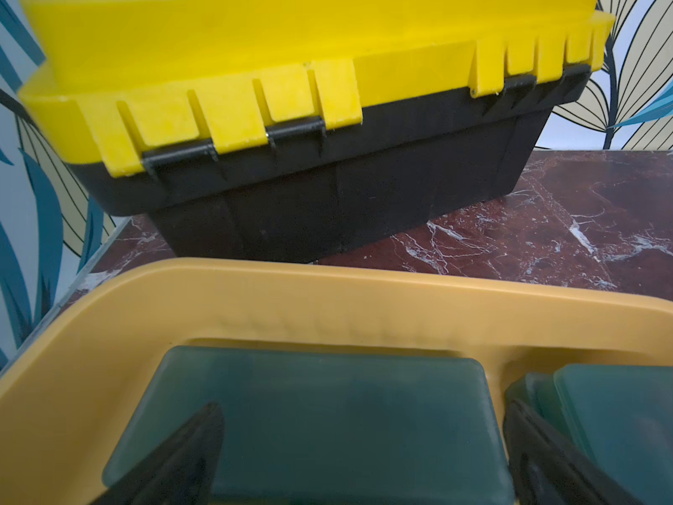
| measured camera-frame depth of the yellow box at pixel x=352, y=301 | 169mm |
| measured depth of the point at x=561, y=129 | 383mm |
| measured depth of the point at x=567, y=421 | 123mm |
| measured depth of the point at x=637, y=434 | 114mm |
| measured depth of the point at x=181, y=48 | 125mm |
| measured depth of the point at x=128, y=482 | 67mm |
